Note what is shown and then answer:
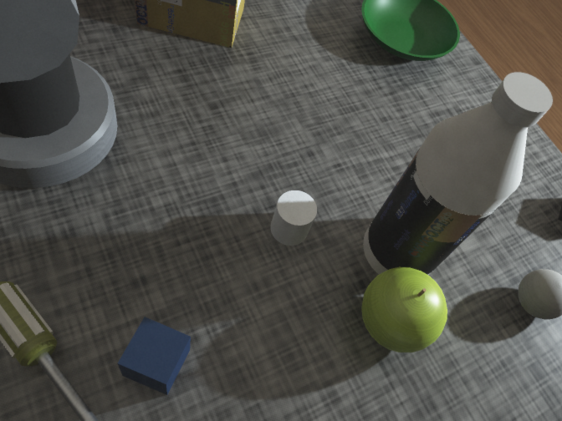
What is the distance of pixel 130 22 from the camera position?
0.538 m

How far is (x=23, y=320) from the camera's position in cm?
34.8

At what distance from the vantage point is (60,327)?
37.4 centimetres

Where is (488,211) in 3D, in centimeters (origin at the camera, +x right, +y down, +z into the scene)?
(13.9, 0.1, 33.5)

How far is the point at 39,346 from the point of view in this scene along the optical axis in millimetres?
342

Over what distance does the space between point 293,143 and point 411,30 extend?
23.8 cm

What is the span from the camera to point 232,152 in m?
0.477

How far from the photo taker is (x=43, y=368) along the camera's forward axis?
344mm

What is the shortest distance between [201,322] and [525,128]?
0.262m

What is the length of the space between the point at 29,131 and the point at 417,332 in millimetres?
327

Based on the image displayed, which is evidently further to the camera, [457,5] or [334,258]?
[457,5]

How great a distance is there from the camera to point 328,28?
58.8cm

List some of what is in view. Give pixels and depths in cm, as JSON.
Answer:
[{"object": "cylinder", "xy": [293, 217], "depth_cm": 41.0}, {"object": "bottle", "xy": [457, 179], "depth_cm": 31.4}, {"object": "screwdriver", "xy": [27, 337], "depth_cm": 34.2}]

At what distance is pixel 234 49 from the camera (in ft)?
1.787

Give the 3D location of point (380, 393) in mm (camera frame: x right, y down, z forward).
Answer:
(75, 139, 386)

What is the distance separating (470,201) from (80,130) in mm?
303

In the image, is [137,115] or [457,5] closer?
[137,115]
